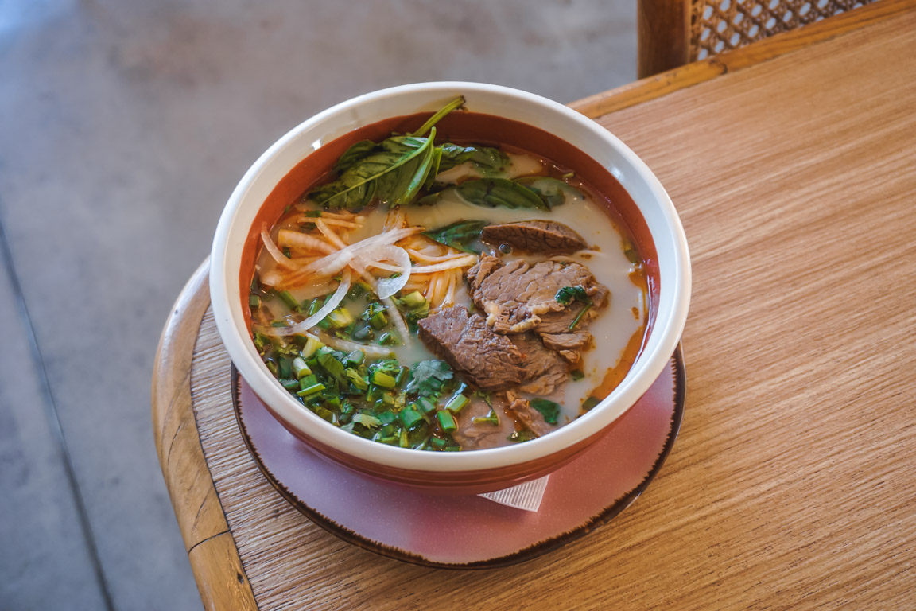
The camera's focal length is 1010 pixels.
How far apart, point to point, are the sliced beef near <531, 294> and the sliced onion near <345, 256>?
3.7 in
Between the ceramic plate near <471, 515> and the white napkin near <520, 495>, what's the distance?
0.9 in
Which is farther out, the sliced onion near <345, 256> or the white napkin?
the sliced onion
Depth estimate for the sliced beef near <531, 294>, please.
19.0 in
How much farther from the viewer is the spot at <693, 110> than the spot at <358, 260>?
3.2 in
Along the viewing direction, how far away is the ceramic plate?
16.9 in
